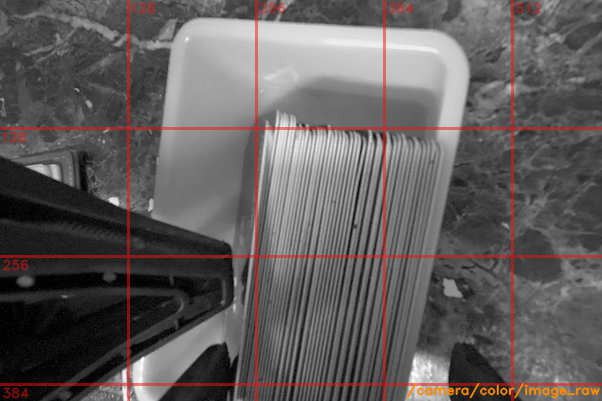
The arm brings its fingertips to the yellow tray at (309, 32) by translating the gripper 0.7 centimeters left, 8.3 centimeters up and 3.9 centimeters forward.
